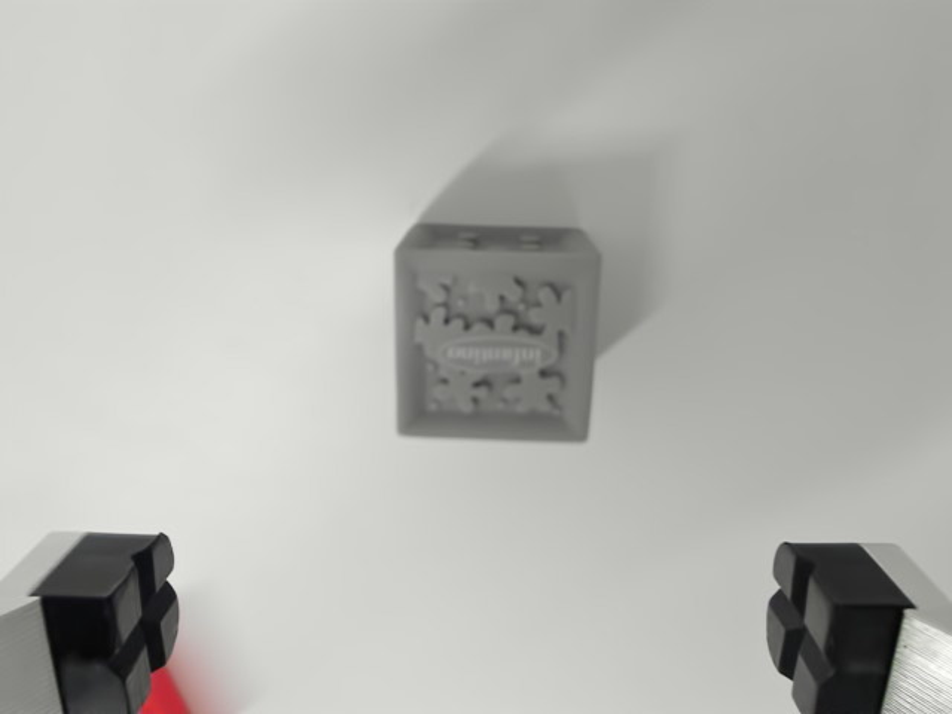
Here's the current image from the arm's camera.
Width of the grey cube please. about 5.4 cm
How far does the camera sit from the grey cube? about 20.4 cm
